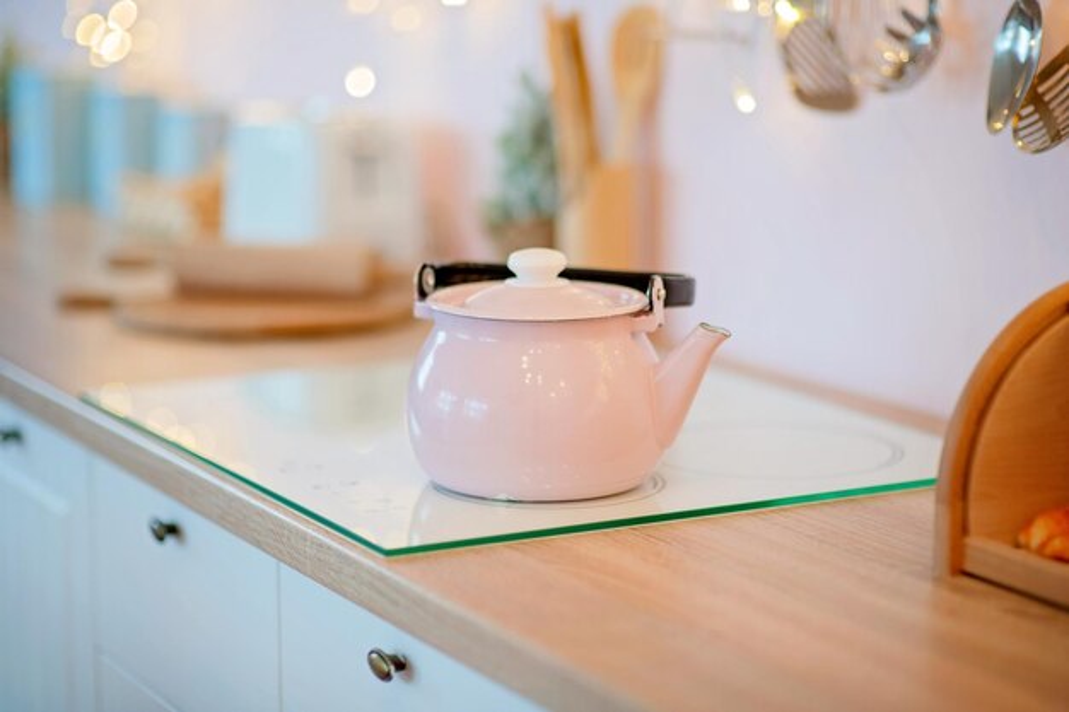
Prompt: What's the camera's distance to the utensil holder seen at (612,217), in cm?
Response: Somewhere near 235.2 cm.

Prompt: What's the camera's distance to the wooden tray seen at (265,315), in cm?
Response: Somewhere near 245.9 cm.

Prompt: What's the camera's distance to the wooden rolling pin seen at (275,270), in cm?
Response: Somewhere near 254.7 cm.

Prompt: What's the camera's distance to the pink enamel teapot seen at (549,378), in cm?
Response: Somewhere near 174.1 cm.

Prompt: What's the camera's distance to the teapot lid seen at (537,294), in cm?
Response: Somewhere near 177.5 cm.

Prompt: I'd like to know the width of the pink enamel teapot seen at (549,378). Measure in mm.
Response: About 243 mm across.

